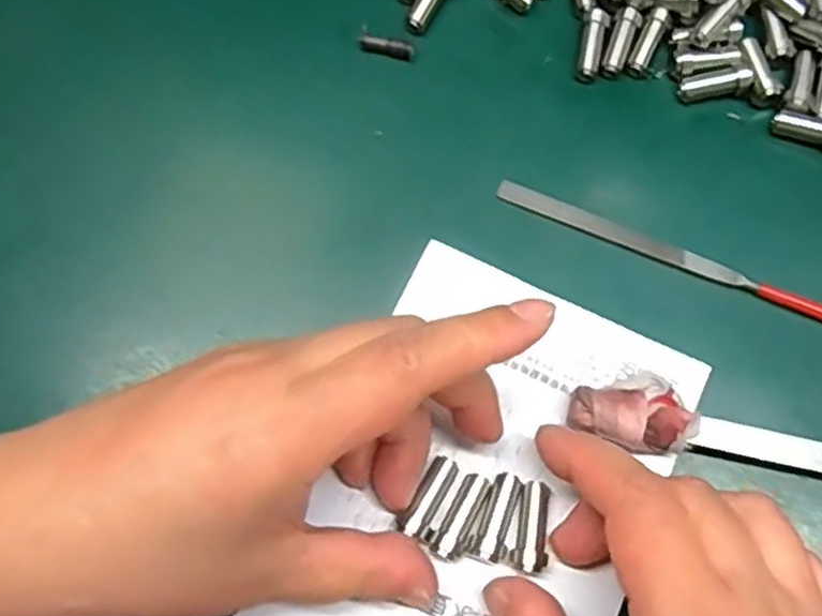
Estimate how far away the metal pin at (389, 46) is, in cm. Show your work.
Edges: (357, 41), (414, 53)
True size ≈ 2.2 cm
Size in the image = sqrt((414 - 357)^2 + (53 - 41)^2) = 58 px
Focal length ≈ 800 px
Depth = focal length * true size / size in the image = 800 * 2.2 / 58 = 30.3 cm
